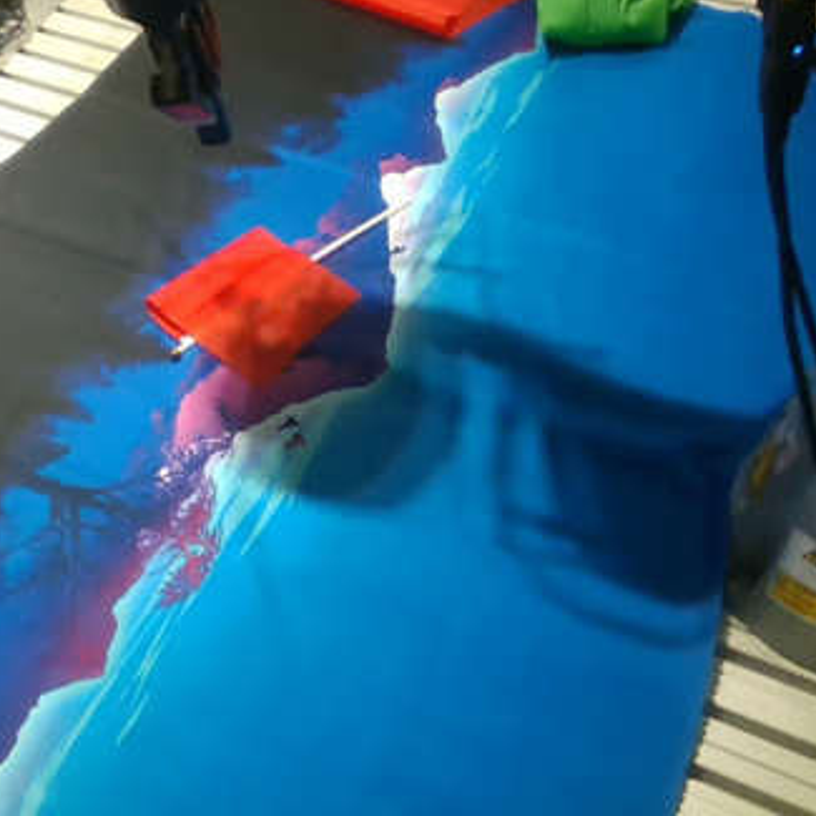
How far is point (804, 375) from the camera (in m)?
0.72
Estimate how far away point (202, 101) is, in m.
0.76
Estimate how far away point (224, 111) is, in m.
0.83
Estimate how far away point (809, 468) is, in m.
0.70
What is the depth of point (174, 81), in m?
0.73
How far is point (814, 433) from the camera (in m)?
0.69
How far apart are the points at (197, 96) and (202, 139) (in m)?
0.07
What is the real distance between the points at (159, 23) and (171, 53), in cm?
2.1
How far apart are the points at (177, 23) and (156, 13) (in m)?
0.02
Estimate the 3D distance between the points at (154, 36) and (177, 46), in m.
0.01
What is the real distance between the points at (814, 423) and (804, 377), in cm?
3.5
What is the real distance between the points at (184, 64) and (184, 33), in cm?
1.9
